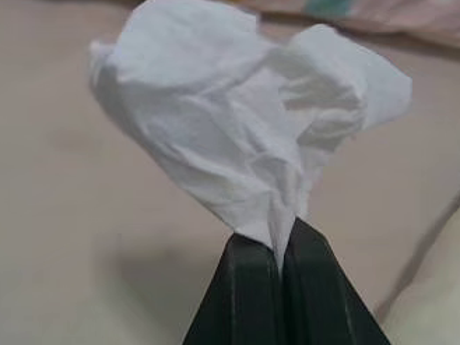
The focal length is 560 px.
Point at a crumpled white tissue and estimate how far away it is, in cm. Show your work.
Location: (245, 118)
Edges: (140, 4), (328, 160)
Span in the image = √((328 - 140)² + (160 - 4)²) = 244 px
Real span ≈ 4.6 cm
Distance from the camera = focal length × real span / span in the image = 560 × 4.6 / 244 = 10.6 cm
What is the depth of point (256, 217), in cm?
9.9
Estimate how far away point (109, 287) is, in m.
0.267
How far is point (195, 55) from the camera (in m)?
0.101
